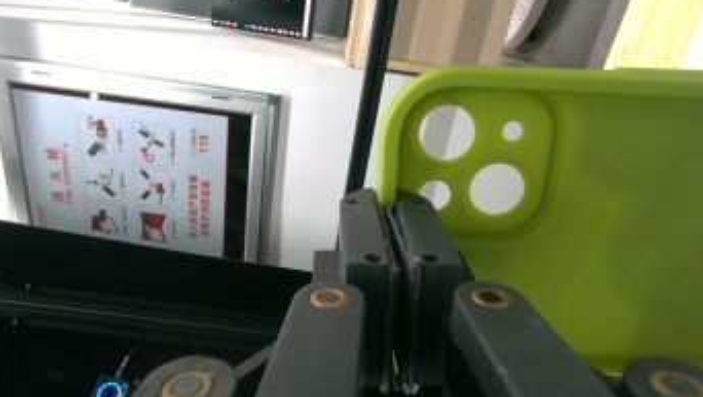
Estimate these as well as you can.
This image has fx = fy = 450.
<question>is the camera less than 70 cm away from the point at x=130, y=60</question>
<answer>No</answer>
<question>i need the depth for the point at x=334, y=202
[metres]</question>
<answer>1.396 m</answer>
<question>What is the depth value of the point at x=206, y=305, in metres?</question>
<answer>1.217 m</answer>
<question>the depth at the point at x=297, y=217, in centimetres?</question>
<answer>140.7 cm</answer>
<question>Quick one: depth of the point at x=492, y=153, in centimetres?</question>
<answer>9.4 cm</answer>
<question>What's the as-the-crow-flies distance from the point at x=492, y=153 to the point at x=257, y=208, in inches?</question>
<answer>51.8 in</answer>
